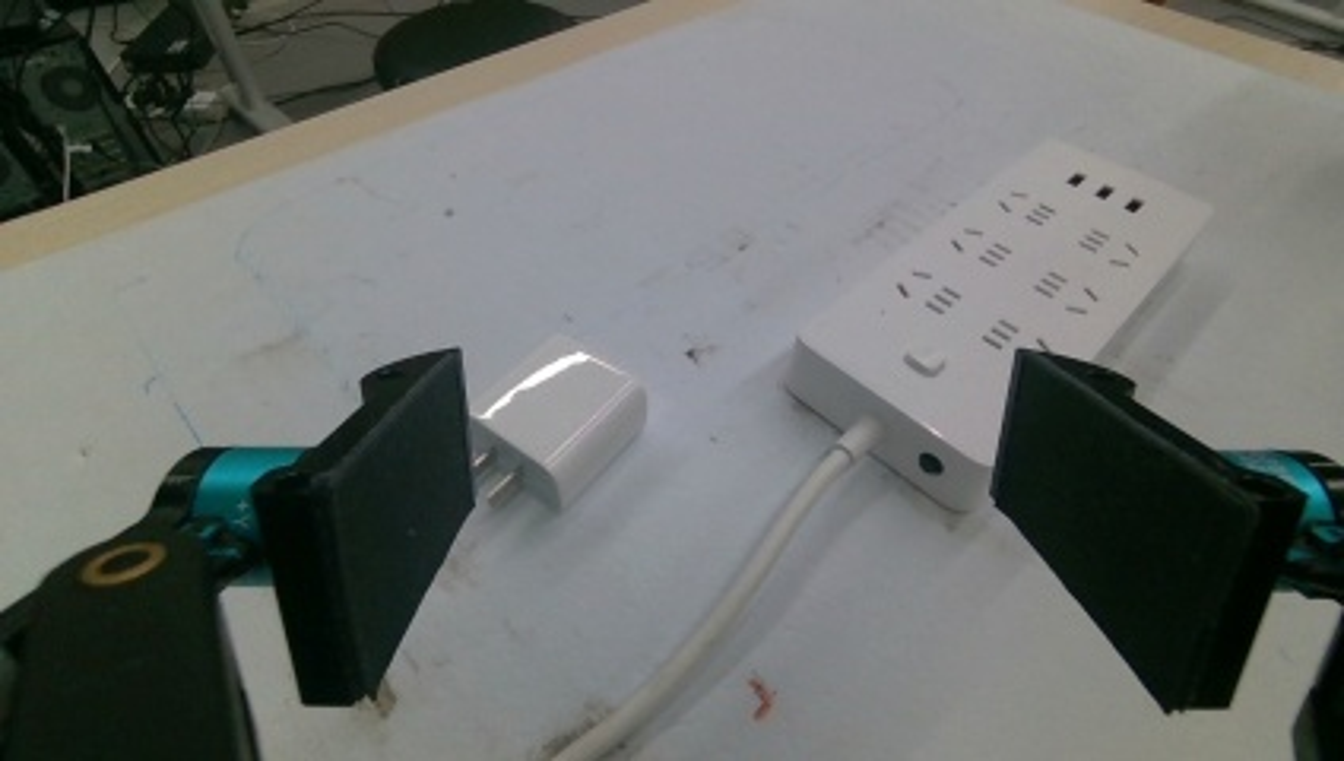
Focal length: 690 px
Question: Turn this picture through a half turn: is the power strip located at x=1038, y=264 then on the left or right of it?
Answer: Left

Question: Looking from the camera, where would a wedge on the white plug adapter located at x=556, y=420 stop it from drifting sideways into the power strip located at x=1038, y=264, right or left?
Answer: Right

